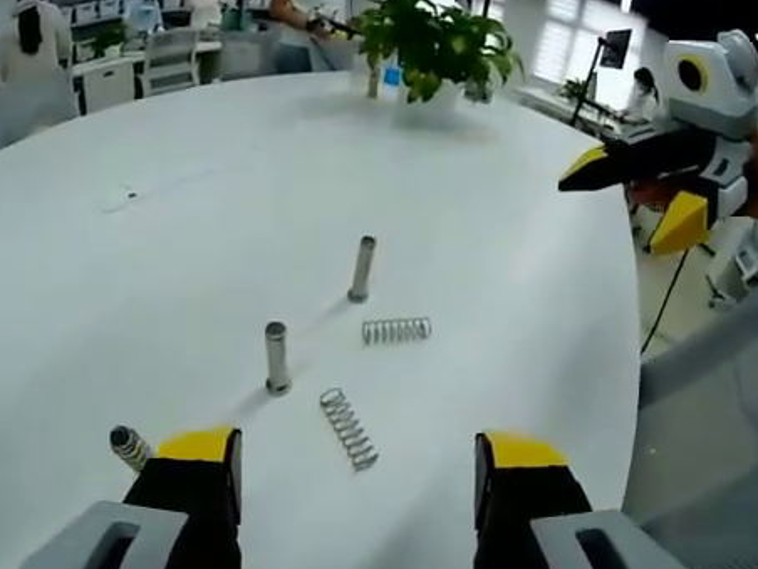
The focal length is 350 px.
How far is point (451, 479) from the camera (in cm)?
18.3
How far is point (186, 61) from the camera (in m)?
2.26
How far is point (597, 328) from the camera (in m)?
0.31
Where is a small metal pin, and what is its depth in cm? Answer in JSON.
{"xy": [358, 294], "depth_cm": 29.0}
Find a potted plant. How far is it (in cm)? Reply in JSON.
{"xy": [446, 47], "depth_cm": 61.8}
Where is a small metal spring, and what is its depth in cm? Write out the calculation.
Position in the image: (391, 331)
Edges: (362, 333), (431, 327)
Apparent size = √((431 - 362)² + (333 - 327)²) = 69 px
Physical size ≈ 5.5 cm
Distance from the camera = focal length · physical size / apparent size = 350 · 5.5 / 69 = 27.9 cm
